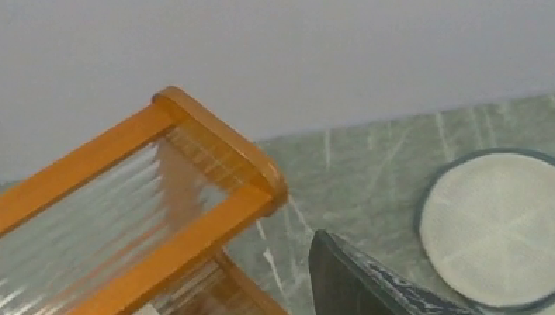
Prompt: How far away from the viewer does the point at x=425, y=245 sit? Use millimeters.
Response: It's about 666 mm away.

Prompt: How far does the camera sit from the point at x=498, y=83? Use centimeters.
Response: Close to 83.2 cm.

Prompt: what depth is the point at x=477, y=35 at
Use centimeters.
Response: Maybe 75.9 cm.

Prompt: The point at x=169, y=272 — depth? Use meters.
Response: It's about 0.299 m away.

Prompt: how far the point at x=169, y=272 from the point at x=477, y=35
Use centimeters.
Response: It comes to 57.6 cm.

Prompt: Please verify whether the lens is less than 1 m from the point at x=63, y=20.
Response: Yes

